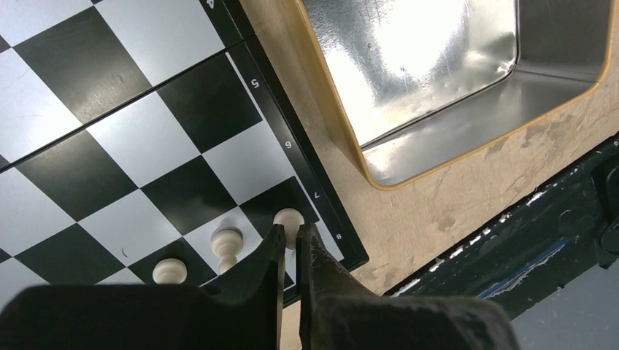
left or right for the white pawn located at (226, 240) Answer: Left
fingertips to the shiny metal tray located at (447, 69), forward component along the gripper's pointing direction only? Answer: ~7.2 cm
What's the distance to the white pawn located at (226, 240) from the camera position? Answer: ~15.6 cm
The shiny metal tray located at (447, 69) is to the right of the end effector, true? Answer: Yep
